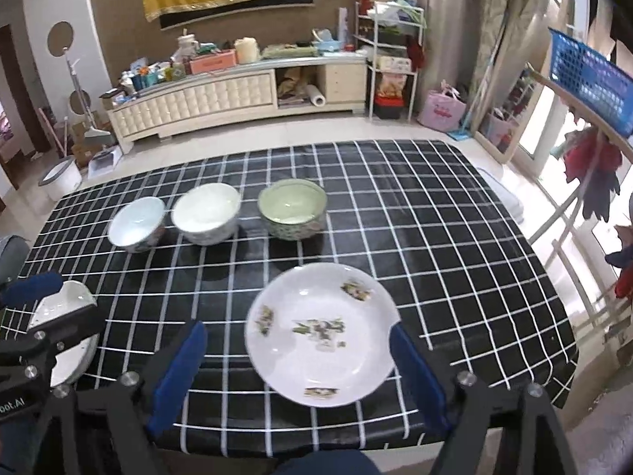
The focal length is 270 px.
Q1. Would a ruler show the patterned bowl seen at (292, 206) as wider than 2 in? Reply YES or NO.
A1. YES

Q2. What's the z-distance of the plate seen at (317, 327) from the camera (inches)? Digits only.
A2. 12.6

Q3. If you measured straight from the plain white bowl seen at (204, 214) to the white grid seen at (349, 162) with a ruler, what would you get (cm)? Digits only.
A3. 31.4

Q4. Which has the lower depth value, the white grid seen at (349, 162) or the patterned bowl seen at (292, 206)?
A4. patterned bowl

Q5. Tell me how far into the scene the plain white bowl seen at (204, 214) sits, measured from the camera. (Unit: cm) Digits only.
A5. 43.7

